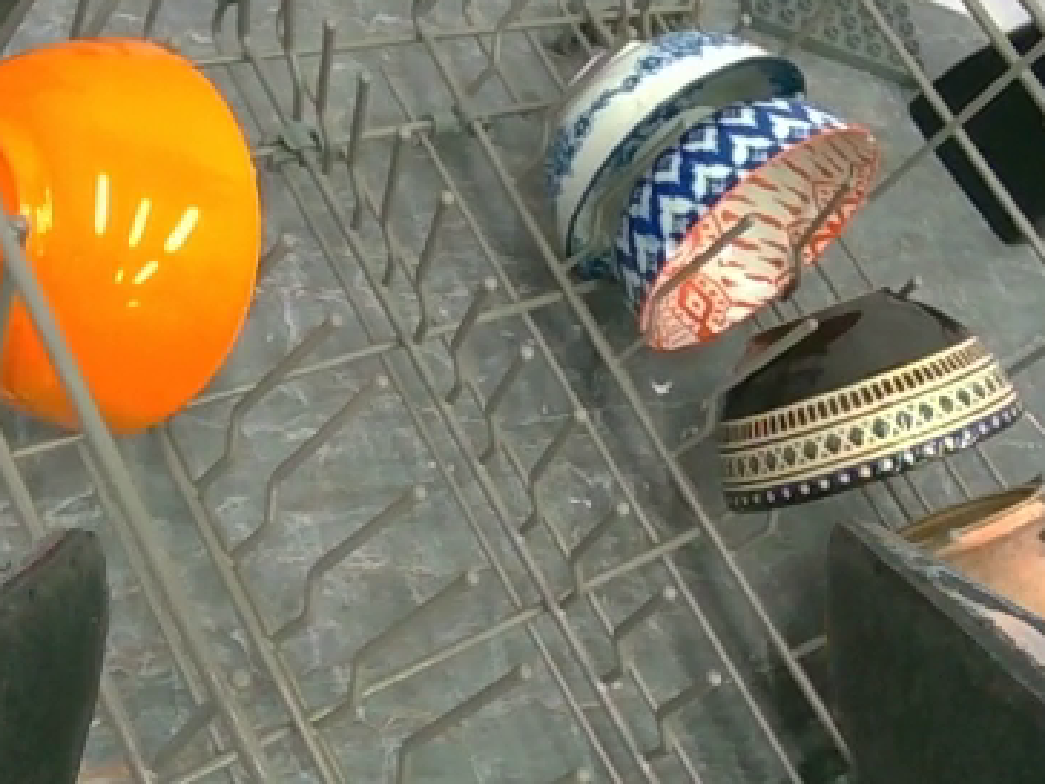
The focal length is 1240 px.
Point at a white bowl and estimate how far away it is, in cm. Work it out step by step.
Location: (681, 70)
Edges: (552, 210), (738, 39)
Apparent span = sqrt((738 - 552)**2 + (210 - 39)**2) = 253 px
Real span ~ 9.4 cm
Depth = focal length * real span / apparent span = 1240 * 9.4 / 253 = 46.1 cm
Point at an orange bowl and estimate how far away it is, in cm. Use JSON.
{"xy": [96, 119], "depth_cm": 32.9}
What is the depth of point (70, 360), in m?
0.256
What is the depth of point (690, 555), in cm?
51.4
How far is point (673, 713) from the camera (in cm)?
47.4
